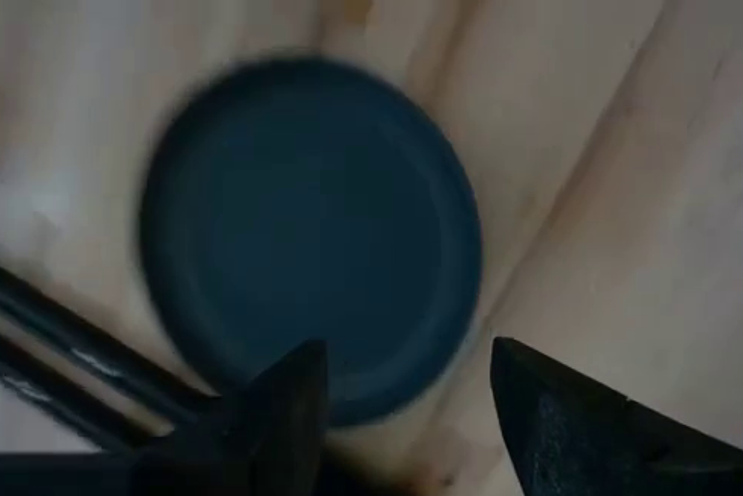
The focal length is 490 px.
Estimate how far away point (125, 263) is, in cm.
31.2
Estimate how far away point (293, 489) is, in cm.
7.7
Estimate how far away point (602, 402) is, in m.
0.074
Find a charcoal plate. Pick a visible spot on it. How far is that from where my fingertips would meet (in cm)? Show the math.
Where the fingertips would meet: pixel (417, 363), depth ≈ 11.0 cm
Charcoal plate: pixel (308, 228), depth ≈ 26.7 cm
Ahead = object depth − fingertip depth = 26.7 − 11.0 = 15.7 cm
Right of the fingertips ≈ -4.5 cm
Down from the fingertips ≈ -4.6 cm
Straight-line distance = √(ahead² + right² + down²) = √(15.7² + (-4.5)² + (-4.6)²) = 17.0 cm
